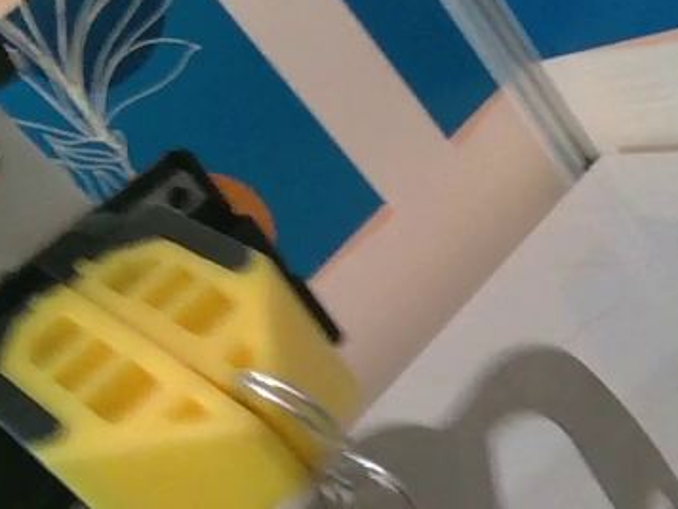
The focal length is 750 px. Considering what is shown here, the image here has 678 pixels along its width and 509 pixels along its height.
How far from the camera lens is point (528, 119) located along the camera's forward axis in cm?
92.4

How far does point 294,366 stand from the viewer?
12.3 centimetres

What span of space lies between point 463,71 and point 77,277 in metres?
0.79

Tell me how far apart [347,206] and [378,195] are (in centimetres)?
3.9

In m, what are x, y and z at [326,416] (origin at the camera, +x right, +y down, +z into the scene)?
(-0.002, 0.026, 0.118)

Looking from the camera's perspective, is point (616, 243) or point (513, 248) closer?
point (616, 243)

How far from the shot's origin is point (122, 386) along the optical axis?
0.13m

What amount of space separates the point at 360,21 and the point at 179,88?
8.43 inches

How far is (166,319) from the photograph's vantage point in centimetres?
13.3

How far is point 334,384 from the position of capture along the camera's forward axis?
0.438ft

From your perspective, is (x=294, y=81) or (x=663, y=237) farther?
(x=294, y=81)

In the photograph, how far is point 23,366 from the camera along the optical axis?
0.444 feet

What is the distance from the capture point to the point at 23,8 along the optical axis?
72.0 centimetres

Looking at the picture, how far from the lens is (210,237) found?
0.15 metres

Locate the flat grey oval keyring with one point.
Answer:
[612,445]

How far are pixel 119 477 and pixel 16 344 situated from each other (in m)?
0.04

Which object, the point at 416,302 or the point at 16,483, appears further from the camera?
the point at 416,302

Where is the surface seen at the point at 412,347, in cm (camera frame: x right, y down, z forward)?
(8.9, 11.2, 89.0)
